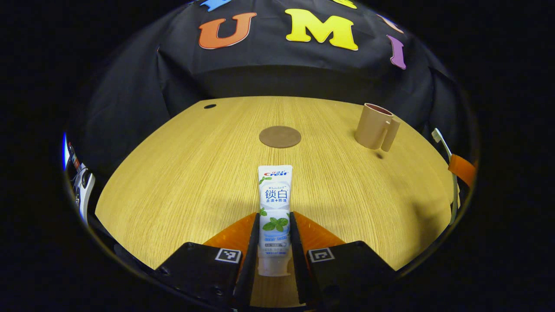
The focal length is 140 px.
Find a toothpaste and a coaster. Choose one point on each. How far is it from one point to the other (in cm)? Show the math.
Toothpaste: at (275, 208), depth ≈ 12.9 cm
Coaster: at (279, 136), depth ≈ 30.4 cm
Offset in the image plane ≈ 11.2 cm
Depth offset = 30.4 - 12.9 = 17.5 cm
Total distance = sqrt(offset in the image plane^2 + depth offset^2) = sqrt(11.2^2 + 17.5^2) = 20.8 cm
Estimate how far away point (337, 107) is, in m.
0.523
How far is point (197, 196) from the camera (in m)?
0.175
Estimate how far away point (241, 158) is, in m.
0.245
